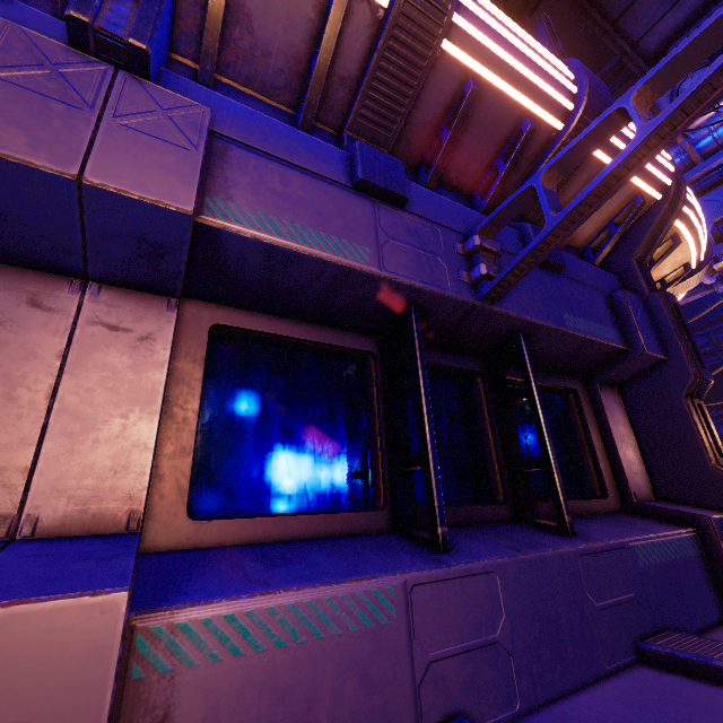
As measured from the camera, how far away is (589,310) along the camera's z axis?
3.61 metres

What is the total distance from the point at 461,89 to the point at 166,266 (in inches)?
104

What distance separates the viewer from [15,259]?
67.4 inches

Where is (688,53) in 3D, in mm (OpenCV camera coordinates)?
(1629, -1533, 1801)

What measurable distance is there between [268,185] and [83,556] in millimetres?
1995

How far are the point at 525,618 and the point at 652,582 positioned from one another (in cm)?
134

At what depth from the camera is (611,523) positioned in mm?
3014

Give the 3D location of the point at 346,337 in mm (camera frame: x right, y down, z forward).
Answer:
(-114, -181, 2695)

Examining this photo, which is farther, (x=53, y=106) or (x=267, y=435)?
(x=267, y=435)

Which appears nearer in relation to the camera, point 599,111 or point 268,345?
point 268,345

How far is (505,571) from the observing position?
1970mm

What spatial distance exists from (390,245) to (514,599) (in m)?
2.23

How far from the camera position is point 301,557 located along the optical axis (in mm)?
1769

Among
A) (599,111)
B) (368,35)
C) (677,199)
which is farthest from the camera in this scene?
(677,199)

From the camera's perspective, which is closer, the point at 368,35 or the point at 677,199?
the point at 368,35

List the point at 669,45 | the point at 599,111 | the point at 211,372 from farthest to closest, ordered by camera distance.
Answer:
the point at 669,45
the point at 599,111
the point at 211,372

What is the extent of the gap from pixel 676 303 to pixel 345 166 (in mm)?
3952

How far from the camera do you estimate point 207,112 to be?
1953mm

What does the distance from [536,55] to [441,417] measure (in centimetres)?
303

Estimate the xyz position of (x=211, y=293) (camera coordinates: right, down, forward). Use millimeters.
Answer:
(-920, -420, 2221)

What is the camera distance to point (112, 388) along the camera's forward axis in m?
1.75

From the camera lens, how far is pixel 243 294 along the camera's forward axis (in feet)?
7.45

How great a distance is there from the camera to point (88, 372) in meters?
1.73
